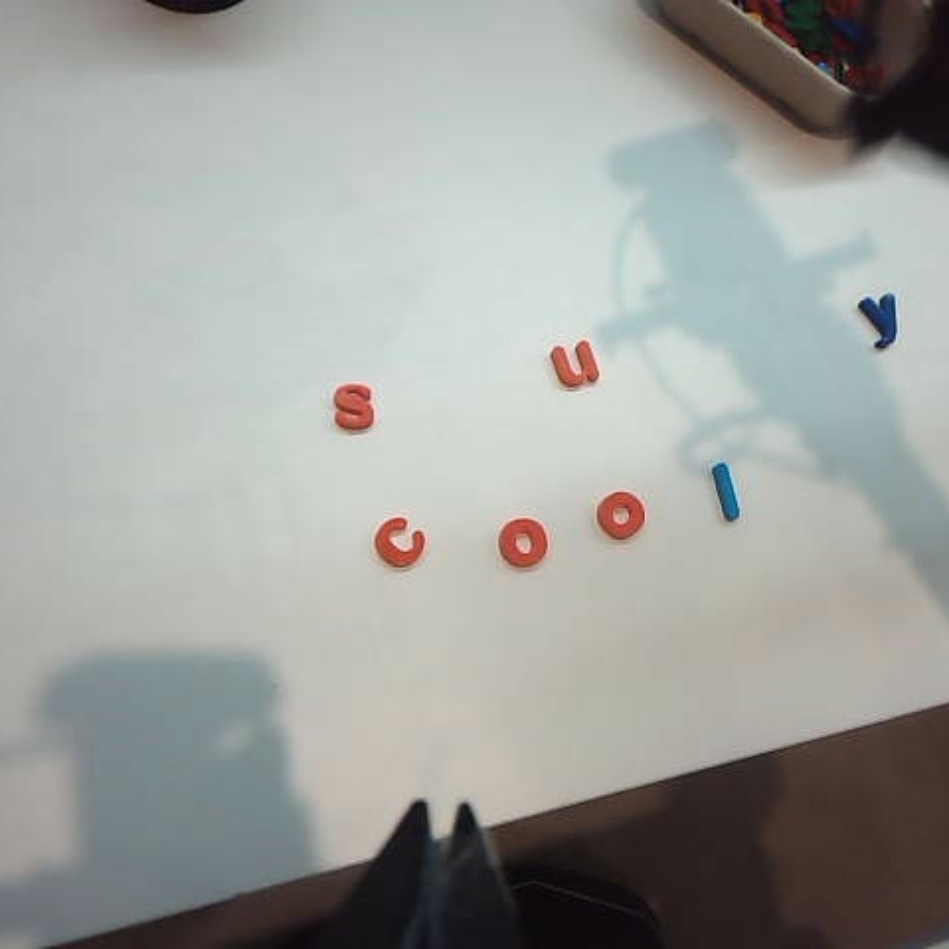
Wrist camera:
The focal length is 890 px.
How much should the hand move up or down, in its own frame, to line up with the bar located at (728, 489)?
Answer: 16.3 cm down
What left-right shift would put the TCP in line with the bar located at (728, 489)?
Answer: 11.5 cm right
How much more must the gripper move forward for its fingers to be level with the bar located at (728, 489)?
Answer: 36.1 cm
